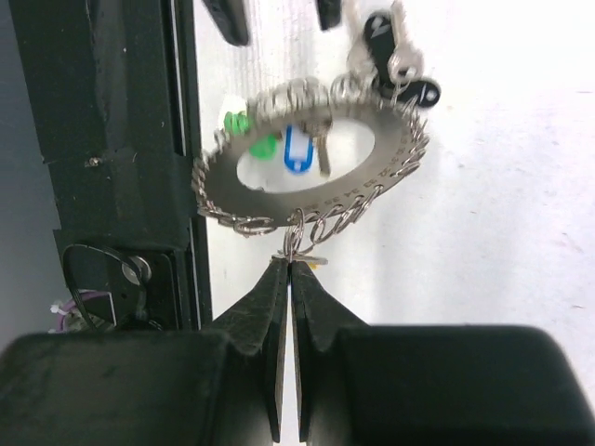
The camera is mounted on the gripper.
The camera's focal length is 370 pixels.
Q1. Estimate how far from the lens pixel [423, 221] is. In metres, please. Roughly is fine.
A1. 0.29 m

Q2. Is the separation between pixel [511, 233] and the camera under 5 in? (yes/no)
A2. No

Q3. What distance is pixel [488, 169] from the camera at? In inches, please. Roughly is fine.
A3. 11 in

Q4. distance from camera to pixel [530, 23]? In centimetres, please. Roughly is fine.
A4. 24 cm

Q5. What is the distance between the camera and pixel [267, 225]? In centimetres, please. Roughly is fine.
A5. 17 cm

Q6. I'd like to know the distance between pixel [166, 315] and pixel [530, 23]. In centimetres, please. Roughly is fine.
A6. 37 cm

